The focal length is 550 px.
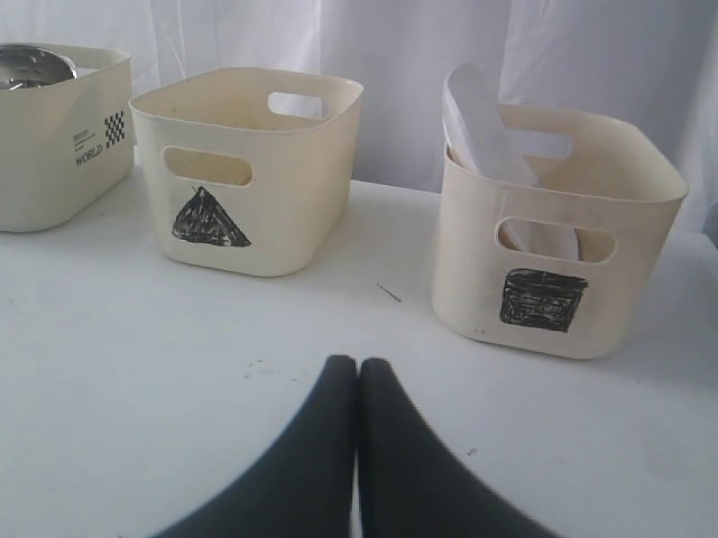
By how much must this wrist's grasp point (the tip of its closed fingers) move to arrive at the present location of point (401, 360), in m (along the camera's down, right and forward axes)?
(0.061, 0.035, 0.319)

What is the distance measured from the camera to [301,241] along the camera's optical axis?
53.5cm

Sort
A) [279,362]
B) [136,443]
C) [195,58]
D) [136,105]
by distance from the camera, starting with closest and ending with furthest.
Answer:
1. [136,443]
2. [279,362]
3. [136,105]
4. [195,58]

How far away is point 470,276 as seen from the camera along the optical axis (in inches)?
17.69

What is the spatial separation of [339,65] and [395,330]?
44.3 cm

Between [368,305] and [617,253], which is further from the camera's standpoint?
[368,305]

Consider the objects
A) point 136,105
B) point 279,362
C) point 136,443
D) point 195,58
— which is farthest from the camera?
point 195,58

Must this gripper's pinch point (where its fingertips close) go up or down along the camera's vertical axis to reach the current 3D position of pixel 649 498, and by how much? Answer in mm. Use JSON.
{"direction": "down", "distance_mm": 122}

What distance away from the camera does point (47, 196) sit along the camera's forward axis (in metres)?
0.600

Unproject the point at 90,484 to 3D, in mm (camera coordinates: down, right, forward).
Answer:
(142, -158, 329)

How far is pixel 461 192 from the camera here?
16.55 inches

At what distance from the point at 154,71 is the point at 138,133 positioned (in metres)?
0.401

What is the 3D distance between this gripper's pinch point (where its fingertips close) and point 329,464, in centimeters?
4.5

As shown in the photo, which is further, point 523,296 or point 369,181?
point 369,181

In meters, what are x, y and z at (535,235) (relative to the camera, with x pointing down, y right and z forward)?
(-0.006, 0.133, 0.416)

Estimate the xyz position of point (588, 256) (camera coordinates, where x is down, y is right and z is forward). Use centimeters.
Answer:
(0.9, 17.3, 41.8)

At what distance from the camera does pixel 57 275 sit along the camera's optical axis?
0.539 meters

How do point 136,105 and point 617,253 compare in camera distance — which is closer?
point 617,253

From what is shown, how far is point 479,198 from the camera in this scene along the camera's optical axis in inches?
16.15

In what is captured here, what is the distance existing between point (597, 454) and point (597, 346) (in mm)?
109

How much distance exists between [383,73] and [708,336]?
501mm

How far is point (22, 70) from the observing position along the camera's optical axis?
1.988 feet

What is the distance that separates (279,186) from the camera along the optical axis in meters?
0.480

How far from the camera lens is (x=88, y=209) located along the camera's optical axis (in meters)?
0.675

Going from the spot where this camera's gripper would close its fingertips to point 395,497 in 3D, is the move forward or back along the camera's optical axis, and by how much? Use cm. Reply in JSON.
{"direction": "back", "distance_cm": 5.3}

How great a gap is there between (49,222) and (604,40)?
0.686 metres

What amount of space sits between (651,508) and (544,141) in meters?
0.405
